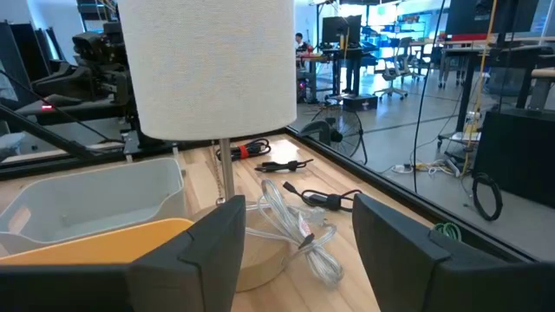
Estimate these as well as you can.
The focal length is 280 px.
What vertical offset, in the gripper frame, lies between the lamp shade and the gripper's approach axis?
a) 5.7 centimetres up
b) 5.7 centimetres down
a

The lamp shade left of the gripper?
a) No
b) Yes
b

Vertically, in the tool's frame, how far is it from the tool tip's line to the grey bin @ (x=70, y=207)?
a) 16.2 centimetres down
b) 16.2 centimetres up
a

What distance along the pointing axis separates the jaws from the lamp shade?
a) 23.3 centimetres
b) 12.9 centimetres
b

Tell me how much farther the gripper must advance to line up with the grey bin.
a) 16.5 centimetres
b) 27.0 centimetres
b

